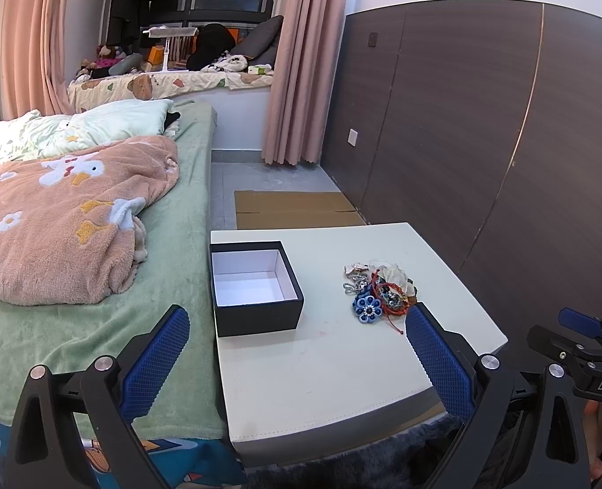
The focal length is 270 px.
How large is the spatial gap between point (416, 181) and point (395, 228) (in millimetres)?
586

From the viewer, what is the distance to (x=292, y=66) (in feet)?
4.72

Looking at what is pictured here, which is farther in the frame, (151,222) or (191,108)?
(191,108)

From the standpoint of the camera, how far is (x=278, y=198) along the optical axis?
1.56 m

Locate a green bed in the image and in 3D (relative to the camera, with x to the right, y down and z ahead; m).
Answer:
(74, 323), at (-0.315, 0.116, 0.270)

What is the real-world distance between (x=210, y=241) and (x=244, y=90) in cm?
151.8

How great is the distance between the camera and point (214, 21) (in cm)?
185.2

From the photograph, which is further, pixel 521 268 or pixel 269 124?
pixel 269 124

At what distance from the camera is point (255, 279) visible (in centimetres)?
41.0

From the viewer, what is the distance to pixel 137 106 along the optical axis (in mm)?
815

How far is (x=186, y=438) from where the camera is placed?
0.21 m

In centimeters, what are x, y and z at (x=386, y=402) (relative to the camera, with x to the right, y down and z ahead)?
(10.3, 18.9, 27.5)

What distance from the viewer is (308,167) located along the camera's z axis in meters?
2.01

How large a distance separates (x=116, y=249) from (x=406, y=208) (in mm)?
1108

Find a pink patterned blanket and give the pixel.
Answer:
[47, 234]

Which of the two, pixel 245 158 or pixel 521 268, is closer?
pixel 521 268

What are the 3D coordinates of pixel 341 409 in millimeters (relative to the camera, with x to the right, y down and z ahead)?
(46, 187, 264)

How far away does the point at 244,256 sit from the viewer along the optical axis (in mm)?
395

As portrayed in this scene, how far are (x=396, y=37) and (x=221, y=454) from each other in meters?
1.58
